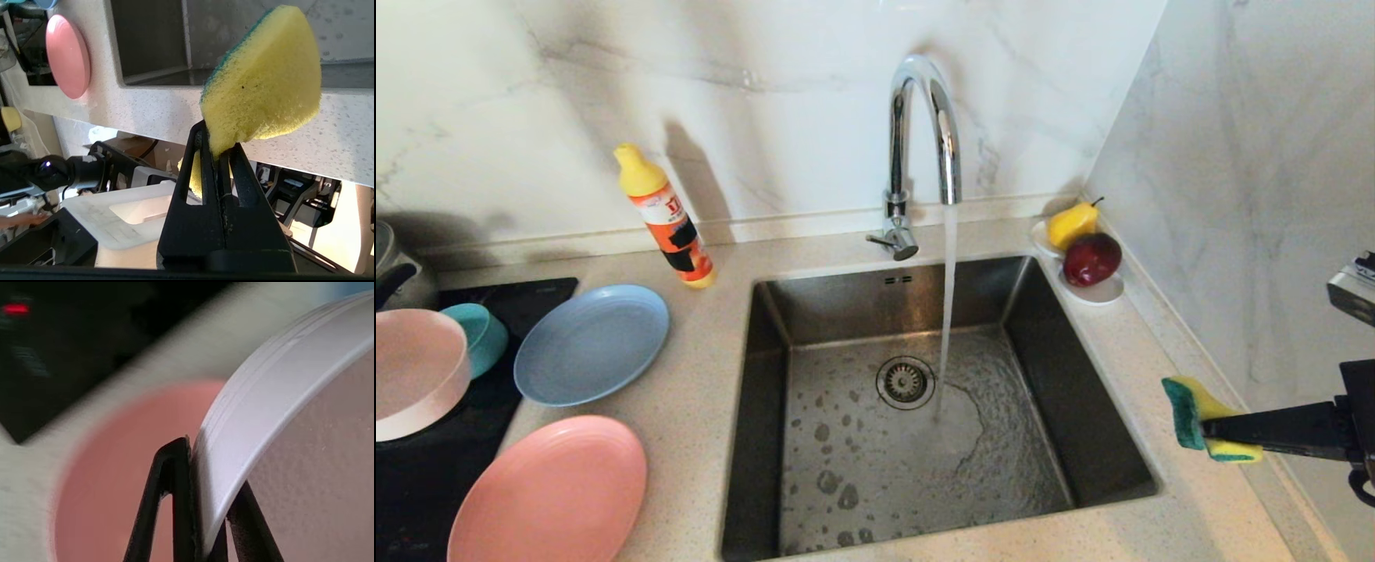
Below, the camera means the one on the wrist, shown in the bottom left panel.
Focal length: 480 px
Tell me the distance from the viewpoint to point x=329, y=485. Measure in inches.
Answer:
7.0
How far is point x=272, y=484 from where the picture was taken (inches)?
Answer:
6.8
I'd like the distance from the camera to point x=33, y=531. Measure in inches.
Answer:
13.5
